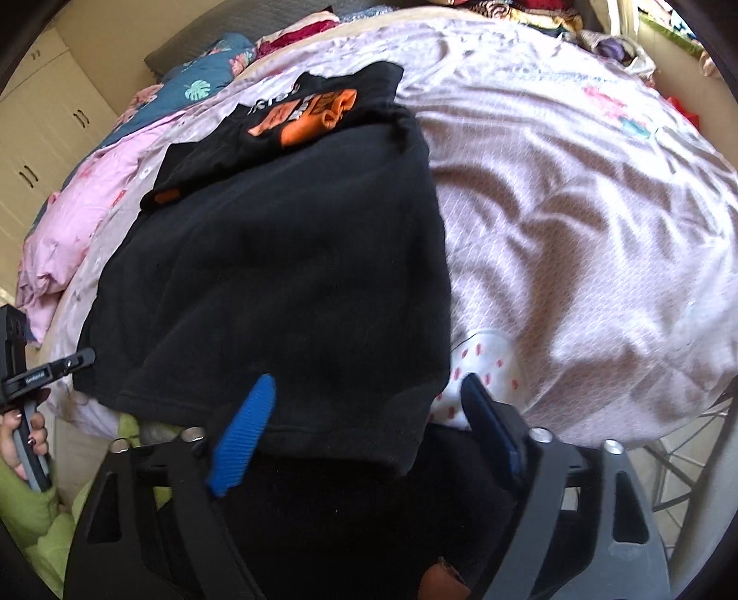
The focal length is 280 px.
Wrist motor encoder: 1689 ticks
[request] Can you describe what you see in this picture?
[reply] A black garment with an orange print is spread out on a bed, with pillows and fabrics behind it and gripper jaws in the foreground.
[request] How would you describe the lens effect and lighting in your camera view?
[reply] The view has wide-angle distortion and dark corners, with brighter light on the right side of the bed.
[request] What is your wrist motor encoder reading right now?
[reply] 1689 ticks
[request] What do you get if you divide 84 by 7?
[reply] 12
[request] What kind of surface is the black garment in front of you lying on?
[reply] A bed with a patterned sheet
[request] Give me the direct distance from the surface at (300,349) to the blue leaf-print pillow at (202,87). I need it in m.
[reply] approx 1.212 metres
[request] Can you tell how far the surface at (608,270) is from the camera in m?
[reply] 0.101 metres or so.
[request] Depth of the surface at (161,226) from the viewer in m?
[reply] Around 0.245 metres.
